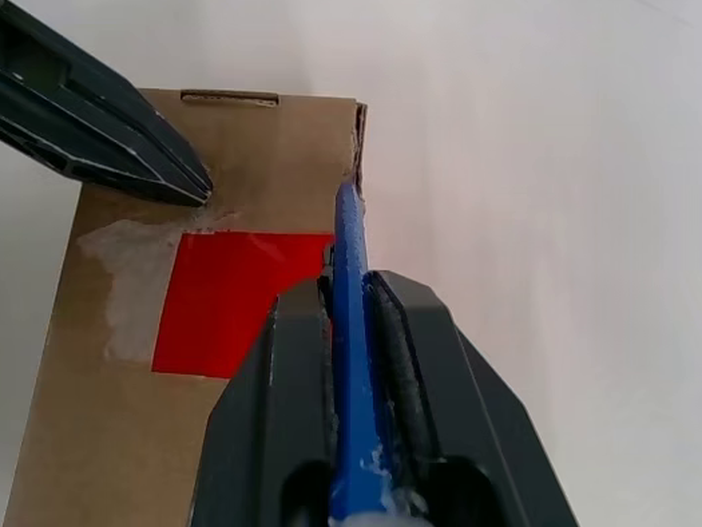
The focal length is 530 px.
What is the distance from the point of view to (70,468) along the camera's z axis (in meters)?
0.14

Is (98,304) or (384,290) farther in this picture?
(98,304)

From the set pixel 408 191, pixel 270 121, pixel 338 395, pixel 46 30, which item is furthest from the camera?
pixel 408 191

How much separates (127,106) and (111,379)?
0.08 meters

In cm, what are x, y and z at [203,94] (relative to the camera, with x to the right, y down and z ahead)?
(-5.1, -5.9, 18.0)

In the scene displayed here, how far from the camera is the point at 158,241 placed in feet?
0.53

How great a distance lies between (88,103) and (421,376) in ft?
0.40

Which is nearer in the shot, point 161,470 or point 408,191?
point 161,470

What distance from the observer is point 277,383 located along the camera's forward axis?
2.54 inches

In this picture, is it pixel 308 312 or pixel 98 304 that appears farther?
pixel 98 304

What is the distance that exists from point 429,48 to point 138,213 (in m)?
0.17

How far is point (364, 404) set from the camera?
0.214 feet

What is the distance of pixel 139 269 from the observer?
0.16 m

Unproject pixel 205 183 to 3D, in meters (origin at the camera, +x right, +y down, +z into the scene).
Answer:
(-0.046, -0.025, 0.162)

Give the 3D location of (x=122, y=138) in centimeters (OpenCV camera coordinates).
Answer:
(-6.4, -3.5, 14.2)

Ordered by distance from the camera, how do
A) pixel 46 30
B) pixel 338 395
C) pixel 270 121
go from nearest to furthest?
pixel 338 395
pixel 46 30
pixel 270 121

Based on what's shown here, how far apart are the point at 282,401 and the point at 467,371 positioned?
0.076ft

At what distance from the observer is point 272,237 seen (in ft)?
0.54

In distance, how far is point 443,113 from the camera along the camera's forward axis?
0.825ft

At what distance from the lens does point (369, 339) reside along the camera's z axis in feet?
0.25

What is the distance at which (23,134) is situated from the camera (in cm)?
13.3

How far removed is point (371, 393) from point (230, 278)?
10.2 cm

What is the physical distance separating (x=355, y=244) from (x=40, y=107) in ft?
0.32
